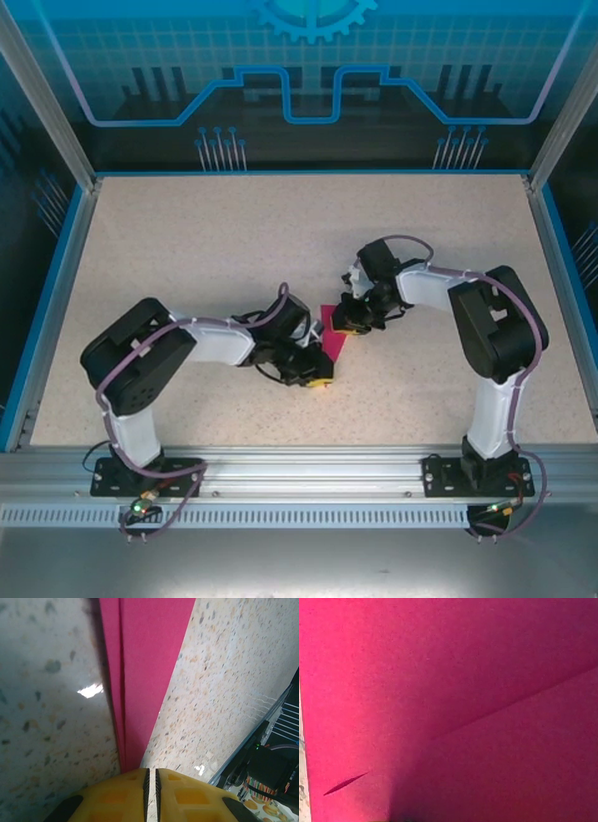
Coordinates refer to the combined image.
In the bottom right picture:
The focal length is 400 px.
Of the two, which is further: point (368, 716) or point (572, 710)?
point (368, 716)

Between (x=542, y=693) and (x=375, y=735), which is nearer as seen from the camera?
(x=542, y=693)

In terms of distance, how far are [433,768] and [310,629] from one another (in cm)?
3.9

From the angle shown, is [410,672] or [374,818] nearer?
[410,672]

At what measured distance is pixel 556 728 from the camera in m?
0.065

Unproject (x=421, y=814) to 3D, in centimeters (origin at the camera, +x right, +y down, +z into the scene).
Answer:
(-0.6, 2.2, 8.7)

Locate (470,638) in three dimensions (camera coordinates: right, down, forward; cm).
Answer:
(0.3, -1.2, 6.6)

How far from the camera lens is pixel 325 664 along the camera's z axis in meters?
0.085

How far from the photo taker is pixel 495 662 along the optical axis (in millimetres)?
65

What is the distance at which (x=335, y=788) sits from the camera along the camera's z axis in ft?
0.330

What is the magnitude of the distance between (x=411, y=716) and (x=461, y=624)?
0.85 inches

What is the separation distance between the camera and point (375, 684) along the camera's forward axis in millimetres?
80

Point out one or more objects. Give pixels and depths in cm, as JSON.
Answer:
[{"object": "paper", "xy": [479, 698], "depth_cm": 6.9}]

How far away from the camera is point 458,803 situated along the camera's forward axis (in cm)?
8.1

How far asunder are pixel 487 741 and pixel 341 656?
1.37 inches

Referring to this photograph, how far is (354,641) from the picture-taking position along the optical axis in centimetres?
7.8

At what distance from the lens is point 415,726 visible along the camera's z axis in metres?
0.079

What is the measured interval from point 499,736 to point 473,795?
0.048ft
